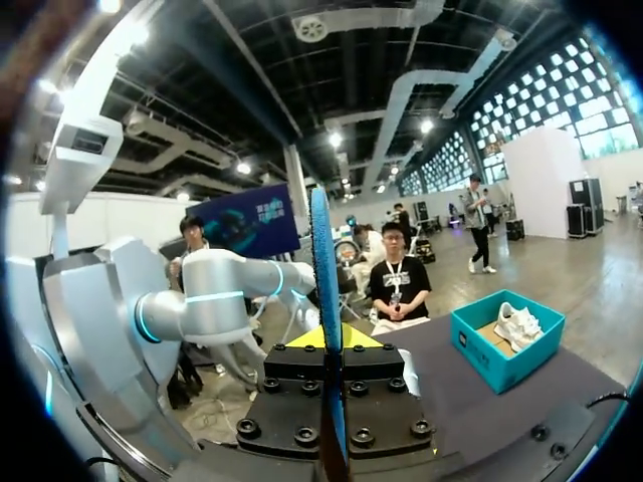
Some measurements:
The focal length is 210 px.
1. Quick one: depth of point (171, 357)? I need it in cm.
38.8 centimetres
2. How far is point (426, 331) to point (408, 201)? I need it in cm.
661.0 centimetres
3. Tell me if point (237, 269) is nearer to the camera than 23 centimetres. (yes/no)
no
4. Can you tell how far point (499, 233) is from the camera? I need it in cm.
524.3 centimetres
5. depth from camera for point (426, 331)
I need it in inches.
33.3 inches
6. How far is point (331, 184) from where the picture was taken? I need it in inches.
279.4 inches
